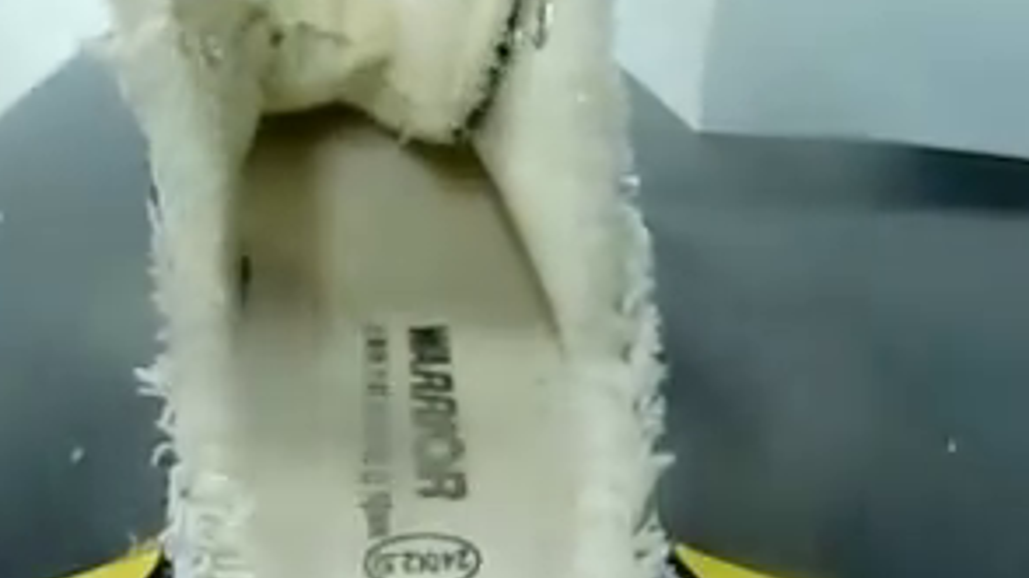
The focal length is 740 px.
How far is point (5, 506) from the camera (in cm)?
14.0
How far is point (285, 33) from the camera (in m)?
0.161
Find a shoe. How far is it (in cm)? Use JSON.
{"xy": [327, 120], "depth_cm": 17.1}
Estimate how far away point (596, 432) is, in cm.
9.4
